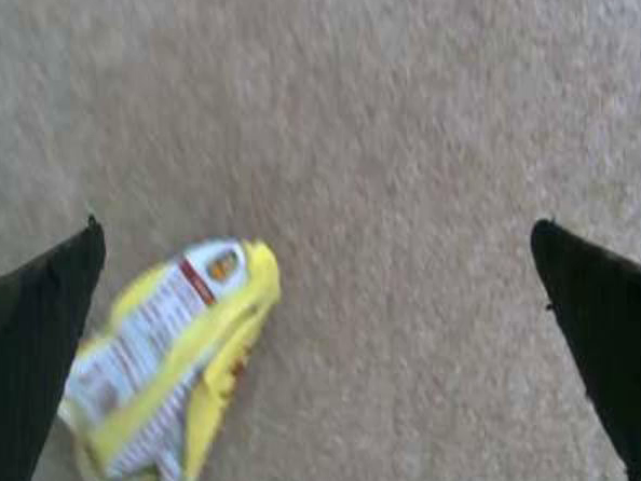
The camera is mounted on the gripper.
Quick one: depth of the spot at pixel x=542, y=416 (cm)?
Looks like 25 cm.
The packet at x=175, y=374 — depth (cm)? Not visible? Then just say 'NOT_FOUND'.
The camera is 21 cm from the packet at x=175, y=374.
